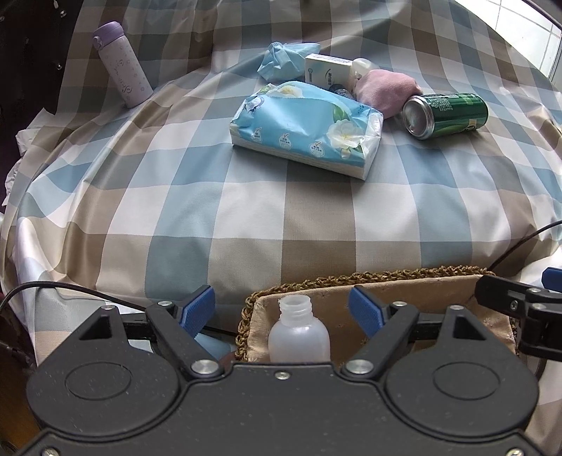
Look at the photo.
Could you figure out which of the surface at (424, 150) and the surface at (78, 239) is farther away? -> the surface at (424, 150)
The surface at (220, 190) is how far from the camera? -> 25.0 cm
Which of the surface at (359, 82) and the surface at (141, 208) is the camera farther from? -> the surface at (359, 82)
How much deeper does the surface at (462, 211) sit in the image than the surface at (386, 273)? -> 3.5 cm
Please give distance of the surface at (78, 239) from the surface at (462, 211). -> 40.5 cm
